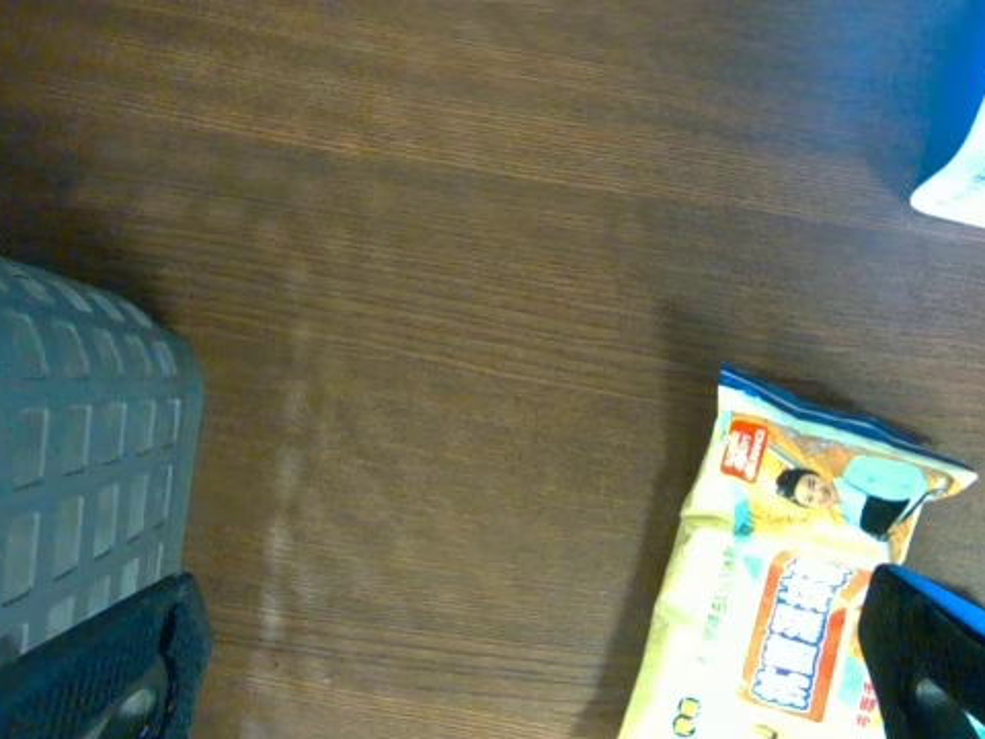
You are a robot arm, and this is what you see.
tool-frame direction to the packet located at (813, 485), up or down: down
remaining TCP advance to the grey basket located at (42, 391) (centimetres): 11.2
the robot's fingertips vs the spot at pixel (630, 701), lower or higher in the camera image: higher
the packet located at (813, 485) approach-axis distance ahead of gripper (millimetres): 184
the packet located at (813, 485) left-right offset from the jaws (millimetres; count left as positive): -127
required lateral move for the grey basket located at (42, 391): left
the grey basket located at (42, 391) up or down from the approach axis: down
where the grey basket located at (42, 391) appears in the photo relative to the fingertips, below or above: above
